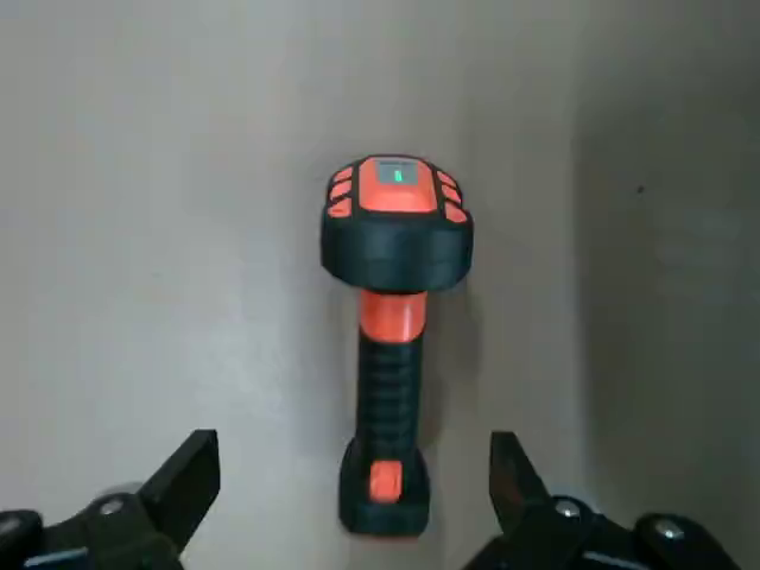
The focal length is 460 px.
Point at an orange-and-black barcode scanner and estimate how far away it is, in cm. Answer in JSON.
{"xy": [397, 222], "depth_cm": 18.5}
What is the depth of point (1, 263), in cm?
27.4
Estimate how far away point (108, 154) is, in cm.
26.8
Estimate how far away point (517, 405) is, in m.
0.29
